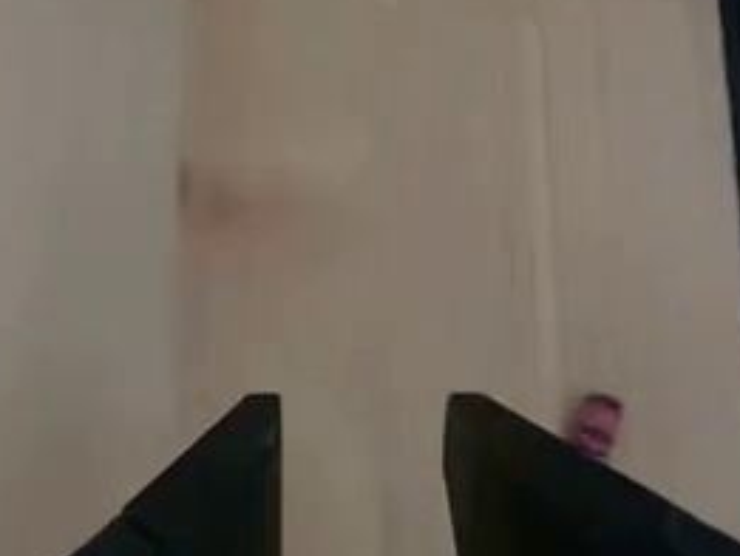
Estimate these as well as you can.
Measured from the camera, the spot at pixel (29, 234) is 19 cm away.
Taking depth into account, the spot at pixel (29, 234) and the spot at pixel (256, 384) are 6 cm apart.
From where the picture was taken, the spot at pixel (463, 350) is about 22 cm away.
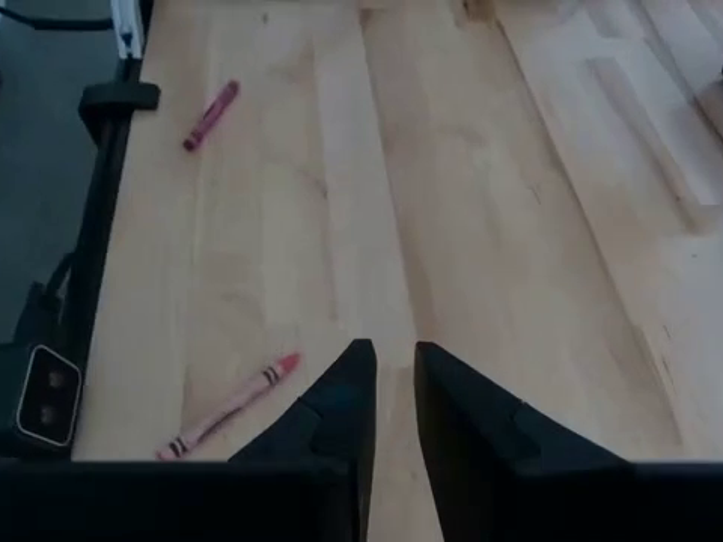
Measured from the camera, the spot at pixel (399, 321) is 31 cm away.
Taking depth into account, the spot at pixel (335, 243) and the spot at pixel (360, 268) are 3 cm apart.
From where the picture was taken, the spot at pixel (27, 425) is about 22 cm away.
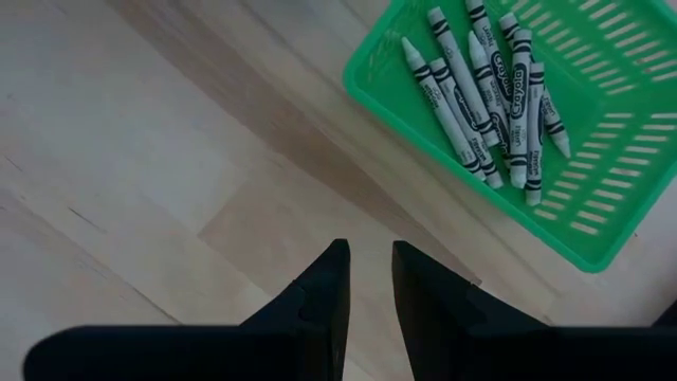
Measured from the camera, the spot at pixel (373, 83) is 19 cm away.
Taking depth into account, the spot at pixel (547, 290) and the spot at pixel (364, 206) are 14 cm apart.
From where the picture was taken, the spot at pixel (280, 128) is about 20 cm away.
